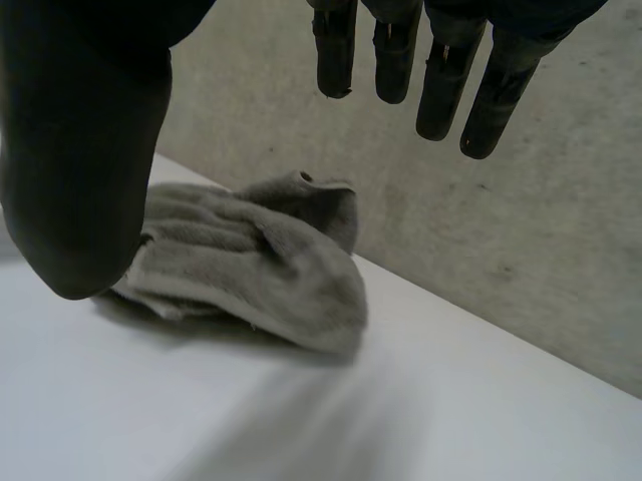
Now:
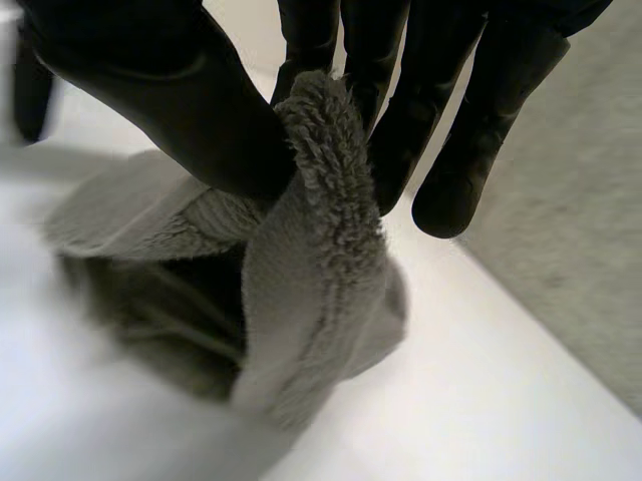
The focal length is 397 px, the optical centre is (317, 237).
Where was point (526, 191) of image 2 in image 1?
[435, 179]
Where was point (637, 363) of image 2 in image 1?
[636, 342]
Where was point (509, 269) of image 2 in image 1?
[448, 276]
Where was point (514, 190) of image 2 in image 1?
[421, 182]
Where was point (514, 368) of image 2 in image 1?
[504, 411]
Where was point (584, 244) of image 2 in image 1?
[521, 218]
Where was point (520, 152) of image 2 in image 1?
[412, 137]
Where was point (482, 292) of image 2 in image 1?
[427, 315]
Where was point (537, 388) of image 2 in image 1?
[545, 430]
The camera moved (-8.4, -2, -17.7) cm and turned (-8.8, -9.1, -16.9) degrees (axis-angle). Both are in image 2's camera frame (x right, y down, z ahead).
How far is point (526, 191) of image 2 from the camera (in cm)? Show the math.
Match in image 1: (435, 179)
Lens distortion: small
Corrected for the turn = (435, 179) rotated by (8.8, 9.1, 16.9) degrees = (534, 160)
Shift in y = 160 - 191 = -31 px
Pixels from centre = 160 - 237 = -77 px
Depth = (focal length × move down - pixels from centre × move ahead) / shift = (397 × (-2) - (-77) × (-17.7)) / (-31) = (-794 - 1362.9) / (-31) = -2156.9 / (-31) = 69.6 cm
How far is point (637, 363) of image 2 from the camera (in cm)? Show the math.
Match in image 1: (636, 342)
Lens distortion: small
Corrected for the turn = (636, 342) rotated by (8.8, 9.1, 16.9) degrees = (692, 395)
Shift in x = 692 - 637 = 55 px
Pixels from centre = 692 - 317 = 375 px
Depth = (focal length × move right - pixels from centre × move ahead) / shift = (397 × (-8.4) - 375 × (-17.7)) / 55 = (-3334.8 - (-6637.5)) / 55 = 3302.7 / 55 = 60.0 cm
